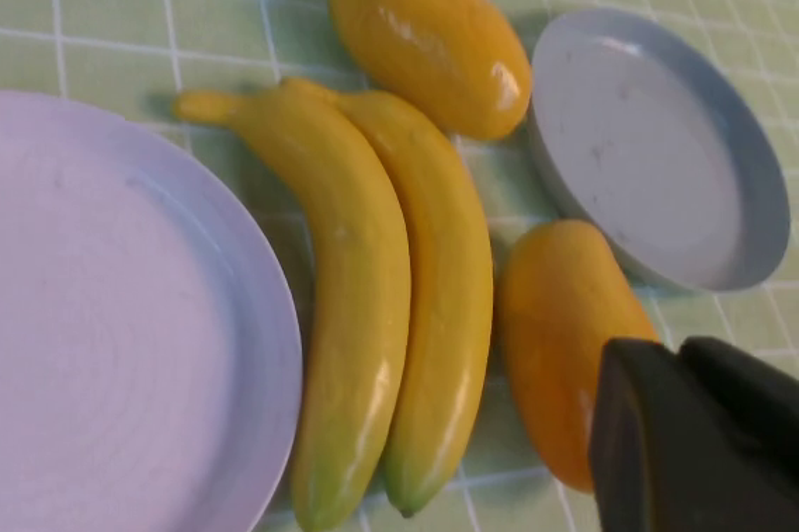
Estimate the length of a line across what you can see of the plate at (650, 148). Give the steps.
Actual size ~ 16.9 cm
Edges: (539, 40), (772, 272)
Size in pixels = sqrt((772 - 539)**2 + (272 - 40)**2) = 329 px
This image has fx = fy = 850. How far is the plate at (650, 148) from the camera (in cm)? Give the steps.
Depth = focal length * actual size / size in pixels = 850 * 16.9 / 329 = 43.7 cm
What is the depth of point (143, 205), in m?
0.32
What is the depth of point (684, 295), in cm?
42.7
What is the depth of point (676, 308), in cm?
41.9
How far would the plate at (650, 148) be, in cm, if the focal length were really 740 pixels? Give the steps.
Depth = focal length * actual size / size in pixels = 740 * 16.9 / 329 = 38.0 cm
